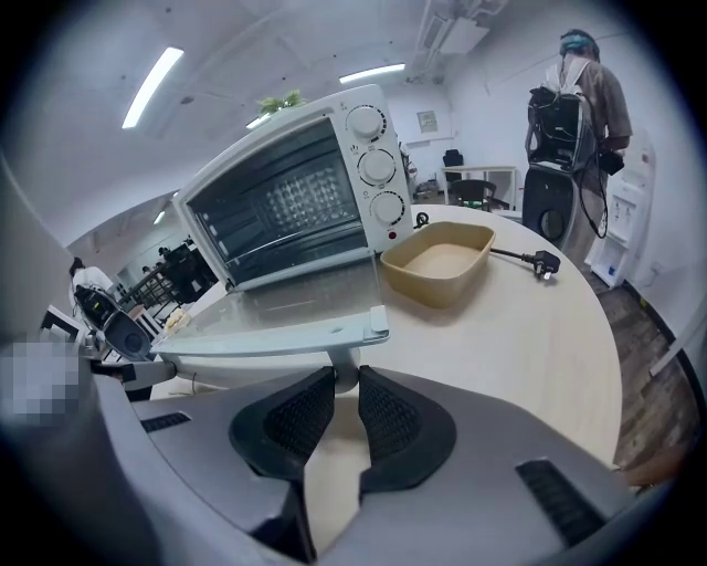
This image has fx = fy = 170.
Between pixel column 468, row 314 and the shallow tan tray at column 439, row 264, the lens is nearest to pixel column 468, row 314.
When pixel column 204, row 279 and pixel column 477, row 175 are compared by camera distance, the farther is pixel column 477, row 175.
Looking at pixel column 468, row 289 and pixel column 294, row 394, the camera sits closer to pixel column 294, row 394.
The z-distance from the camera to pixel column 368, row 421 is 9 centimetres.
